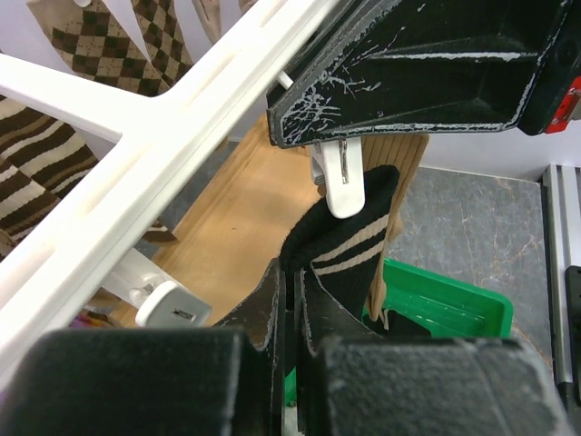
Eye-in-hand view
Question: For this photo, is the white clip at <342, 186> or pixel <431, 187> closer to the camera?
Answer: The white clip at <342, 186>.

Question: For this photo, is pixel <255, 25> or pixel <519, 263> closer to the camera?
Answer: Pixel <255, 25>.

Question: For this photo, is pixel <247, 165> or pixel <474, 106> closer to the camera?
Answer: Pixel <474, 106>.

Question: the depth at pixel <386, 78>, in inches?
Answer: 4.2 in.

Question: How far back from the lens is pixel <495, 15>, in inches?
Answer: 4.1 in.

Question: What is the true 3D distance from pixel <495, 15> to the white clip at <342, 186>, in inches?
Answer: 2.7 in.

